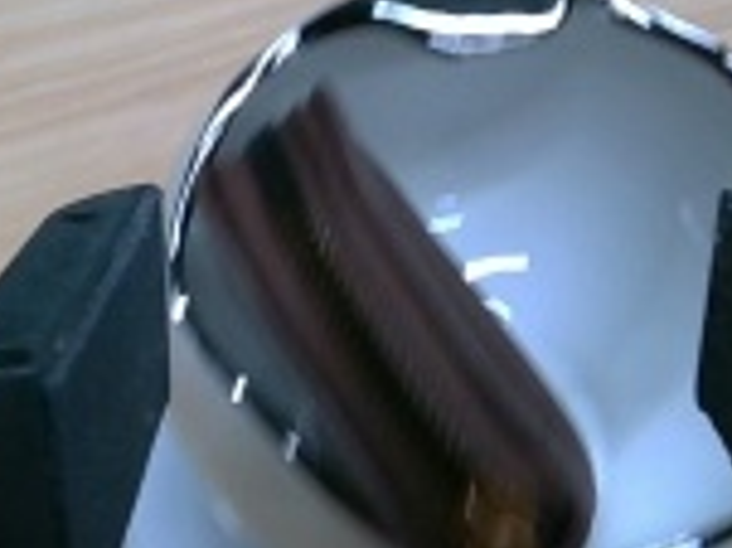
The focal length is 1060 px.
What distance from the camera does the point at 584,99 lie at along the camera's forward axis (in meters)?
0.234

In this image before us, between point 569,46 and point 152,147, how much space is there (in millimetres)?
166

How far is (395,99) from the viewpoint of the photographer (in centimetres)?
20.9

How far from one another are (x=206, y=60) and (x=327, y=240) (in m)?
0.221

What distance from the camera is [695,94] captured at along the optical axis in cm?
22.4

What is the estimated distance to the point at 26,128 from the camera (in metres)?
0.335

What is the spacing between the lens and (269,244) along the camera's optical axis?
0.552 ft

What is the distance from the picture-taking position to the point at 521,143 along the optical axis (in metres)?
0.244

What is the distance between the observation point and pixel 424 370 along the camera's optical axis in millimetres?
156

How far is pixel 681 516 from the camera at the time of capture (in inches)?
7.32

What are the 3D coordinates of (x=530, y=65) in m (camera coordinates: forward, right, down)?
(0.207, 0.032, -0.041)

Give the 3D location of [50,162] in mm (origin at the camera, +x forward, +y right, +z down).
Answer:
(325, -99, -35)

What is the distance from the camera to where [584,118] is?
23.9 cm

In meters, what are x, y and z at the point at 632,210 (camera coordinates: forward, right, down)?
(0.244, 0.061, -0.015)

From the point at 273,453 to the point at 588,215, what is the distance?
114mm
